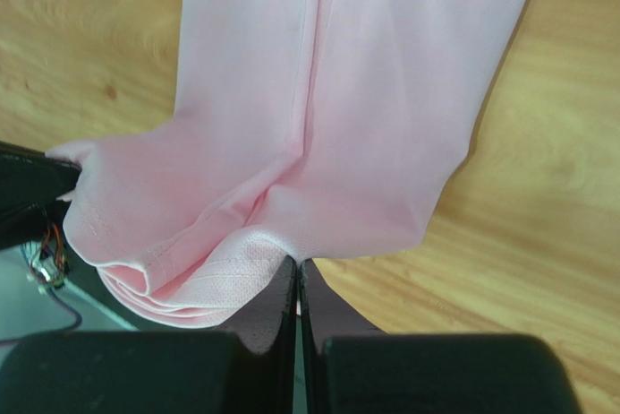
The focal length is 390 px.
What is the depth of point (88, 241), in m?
0.189
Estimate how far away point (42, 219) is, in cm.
41.7
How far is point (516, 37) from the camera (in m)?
0.201
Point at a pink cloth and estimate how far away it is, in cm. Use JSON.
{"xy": [305, 154], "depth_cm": 27.0}
